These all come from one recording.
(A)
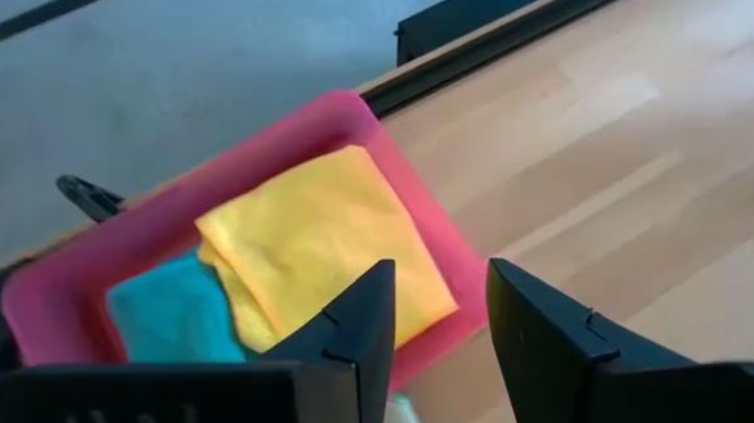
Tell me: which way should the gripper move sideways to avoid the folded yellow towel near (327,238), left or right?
right
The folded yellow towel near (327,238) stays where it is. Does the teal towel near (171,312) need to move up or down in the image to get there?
up
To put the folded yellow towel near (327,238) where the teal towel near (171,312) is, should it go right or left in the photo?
left
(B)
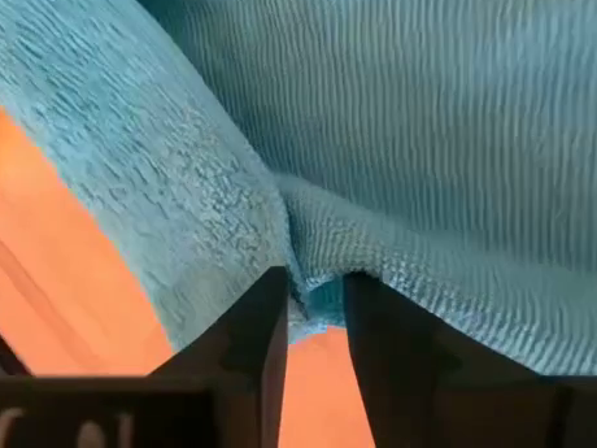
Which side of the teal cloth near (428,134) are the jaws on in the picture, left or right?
left
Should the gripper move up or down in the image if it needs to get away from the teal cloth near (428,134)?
down
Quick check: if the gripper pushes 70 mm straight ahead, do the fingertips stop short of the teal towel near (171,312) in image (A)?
yep
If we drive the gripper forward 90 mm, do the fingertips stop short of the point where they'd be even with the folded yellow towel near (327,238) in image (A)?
yep
